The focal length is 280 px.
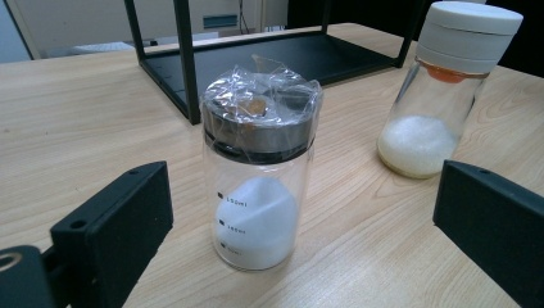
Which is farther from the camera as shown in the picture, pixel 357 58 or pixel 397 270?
pixel 357 58

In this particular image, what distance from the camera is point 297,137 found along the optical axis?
132 millimetres

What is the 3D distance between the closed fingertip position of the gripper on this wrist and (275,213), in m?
0.048

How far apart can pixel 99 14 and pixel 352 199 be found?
1.571 metres

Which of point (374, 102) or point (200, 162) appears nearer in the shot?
point (200, 162)

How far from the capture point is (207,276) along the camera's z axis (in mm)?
172

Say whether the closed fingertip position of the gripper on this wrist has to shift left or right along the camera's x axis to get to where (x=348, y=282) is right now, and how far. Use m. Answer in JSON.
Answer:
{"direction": "right", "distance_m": 0.038}

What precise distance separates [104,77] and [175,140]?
0.696ft

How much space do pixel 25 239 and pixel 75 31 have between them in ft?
4.928

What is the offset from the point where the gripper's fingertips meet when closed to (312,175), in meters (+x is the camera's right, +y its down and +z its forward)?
(0.028, 0.012, 0.146)

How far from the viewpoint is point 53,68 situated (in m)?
0.420

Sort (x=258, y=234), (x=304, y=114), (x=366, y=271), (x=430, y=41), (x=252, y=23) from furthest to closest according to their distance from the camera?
(x=252, y=23), (x=430, y=41), (x=366, y=271), (x=258, y=234), (x=304, y=114)

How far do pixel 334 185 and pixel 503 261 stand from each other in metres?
0.179

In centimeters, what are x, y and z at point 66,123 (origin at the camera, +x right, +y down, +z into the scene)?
(-22.2, -3.3, 29.9)

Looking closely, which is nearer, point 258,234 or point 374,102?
point 258,234

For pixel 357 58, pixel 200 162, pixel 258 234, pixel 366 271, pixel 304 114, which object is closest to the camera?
pixel 304 114

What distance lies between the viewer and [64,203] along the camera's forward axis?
0.210 metres

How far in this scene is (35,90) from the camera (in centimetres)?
35.8

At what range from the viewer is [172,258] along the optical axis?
0.180m

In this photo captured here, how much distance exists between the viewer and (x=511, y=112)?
1.353 ft

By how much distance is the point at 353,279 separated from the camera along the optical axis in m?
0.177

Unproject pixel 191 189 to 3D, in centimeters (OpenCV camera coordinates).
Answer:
(-6.6, 2.9, 23.1)

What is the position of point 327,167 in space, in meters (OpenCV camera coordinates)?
(0.054, 0.012, 0.270)

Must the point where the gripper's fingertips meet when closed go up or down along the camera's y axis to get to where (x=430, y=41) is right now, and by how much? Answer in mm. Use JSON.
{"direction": "up", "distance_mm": 95}

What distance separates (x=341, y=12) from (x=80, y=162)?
47.33 inches

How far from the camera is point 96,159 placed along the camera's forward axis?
25.4 cm

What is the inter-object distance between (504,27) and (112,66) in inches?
19.39
